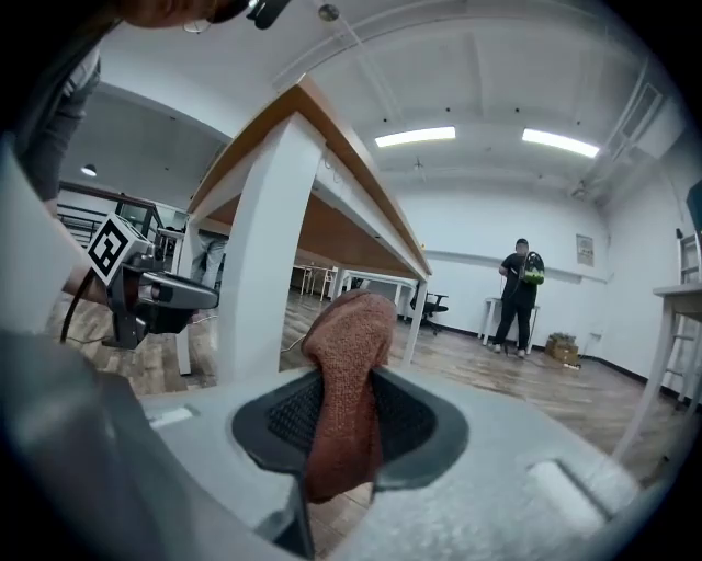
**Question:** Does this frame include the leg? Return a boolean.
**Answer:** True

